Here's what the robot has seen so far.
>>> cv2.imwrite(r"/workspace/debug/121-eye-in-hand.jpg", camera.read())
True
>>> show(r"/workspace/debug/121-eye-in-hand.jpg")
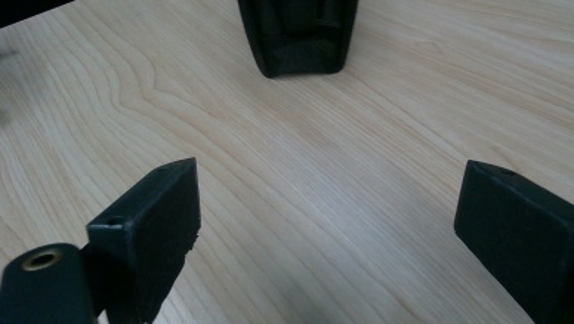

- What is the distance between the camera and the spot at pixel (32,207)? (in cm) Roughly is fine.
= 17
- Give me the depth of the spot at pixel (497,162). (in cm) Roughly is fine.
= 16
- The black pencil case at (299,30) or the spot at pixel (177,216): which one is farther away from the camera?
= black pencil case at (299,30)
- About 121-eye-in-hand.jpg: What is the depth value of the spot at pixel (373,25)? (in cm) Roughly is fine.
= 25
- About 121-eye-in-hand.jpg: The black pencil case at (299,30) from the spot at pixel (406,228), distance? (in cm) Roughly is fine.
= 13
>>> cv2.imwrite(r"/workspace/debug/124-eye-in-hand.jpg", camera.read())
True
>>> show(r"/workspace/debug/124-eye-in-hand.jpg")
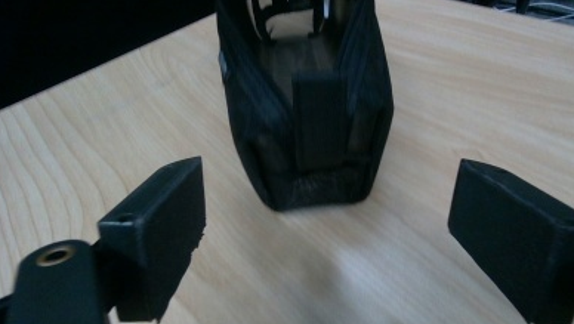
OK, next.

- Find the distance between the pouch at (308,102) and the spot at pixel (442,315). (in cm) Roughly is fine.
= 10
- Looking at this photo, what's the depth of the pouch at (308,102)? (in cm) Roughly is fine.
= 12
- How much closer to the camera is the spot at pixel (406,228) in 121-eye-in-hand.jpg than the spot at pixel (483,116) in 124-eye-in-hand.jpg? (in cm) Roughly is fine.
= 6
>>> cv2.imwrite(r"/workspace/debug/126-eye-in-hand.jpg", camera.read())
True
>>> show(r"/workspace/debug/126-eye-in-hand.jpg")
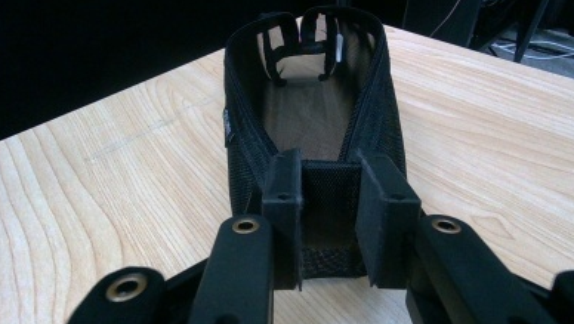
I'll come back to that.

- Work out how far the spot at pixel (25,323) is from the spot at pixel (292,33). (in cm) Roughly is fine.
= 25
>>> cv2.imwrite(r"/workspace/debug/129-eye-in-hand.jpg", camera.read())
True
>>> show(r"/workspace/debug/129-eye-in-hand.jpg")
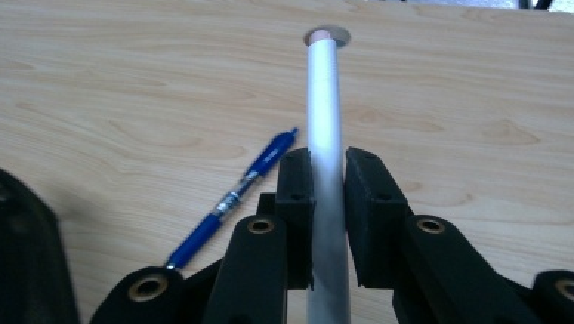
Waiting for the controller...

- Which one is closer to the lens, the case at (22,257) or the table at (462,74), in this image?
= case
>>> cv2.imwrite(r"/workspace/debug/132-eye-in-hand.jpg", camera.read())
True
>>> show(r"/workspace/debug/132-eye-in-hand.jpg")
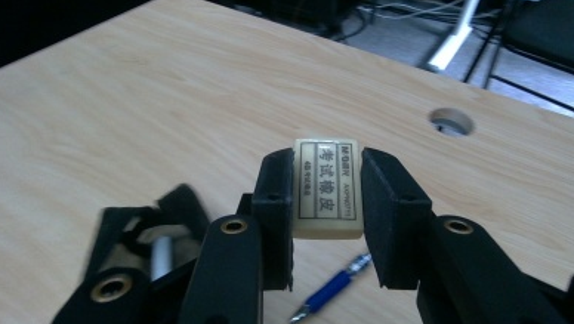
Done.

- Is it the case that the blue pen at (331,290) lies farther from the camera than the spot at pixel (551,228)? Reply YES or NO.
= NO
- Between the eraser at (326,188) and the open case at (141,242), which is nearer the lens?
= eraser
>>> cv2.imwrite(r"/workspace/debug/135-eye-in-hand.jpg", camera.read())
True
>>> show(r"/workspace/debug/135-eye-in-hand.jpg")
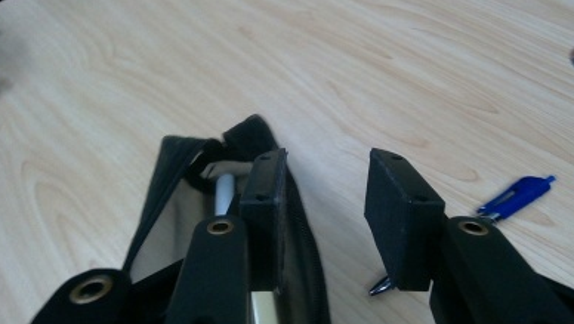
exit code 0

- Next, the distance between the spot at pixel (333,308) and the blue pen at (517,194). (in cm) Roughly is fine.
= 14
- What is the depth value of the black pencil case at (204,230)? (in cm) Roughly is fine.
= 7
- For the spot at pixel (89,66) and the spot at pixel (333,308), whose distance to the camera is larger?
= spot at pixel (89,66)
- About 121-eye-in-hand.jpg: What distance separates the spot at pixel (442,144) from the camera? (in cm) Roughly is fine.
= 17
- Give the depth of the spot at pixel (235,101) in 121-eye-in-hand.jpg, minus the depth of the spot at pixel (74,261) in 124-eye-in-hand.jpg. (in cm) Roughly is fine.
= 15
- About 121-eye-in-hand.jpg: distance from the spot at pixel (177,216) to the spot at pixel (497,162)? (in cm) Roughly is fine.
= 16
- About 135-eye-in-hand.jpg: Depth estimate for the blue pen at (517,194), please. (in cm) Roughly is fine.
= 20
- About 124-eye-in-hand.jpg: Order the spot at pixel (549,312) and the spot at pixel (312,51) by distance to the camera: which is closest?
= spot at pixel (549,312)
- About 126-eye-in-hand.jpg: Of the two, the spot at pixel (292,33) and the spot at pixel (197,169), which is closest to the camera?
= spot at pixel (197,169)
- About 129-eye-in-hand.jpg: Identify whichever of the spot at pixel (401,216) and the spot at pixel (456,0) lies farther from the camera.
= spot at pixel (456,0)
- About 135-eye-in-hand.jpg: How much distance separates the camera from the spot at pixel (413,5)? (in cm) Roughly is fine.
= 32
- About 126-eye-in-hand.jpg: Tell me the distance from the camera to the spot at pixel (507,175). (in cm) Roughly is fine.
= 20
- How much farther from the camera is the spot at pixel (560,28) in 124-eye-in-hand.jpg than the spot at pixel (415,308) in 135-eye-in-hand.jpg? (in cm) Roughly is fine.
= 8
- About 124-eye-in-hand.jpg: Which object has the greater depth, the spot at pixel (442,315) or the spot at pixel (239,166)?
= spot at pixel (239,166)
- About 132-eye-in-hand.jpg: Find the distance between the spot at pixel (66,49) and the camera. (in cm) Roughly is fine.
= 48
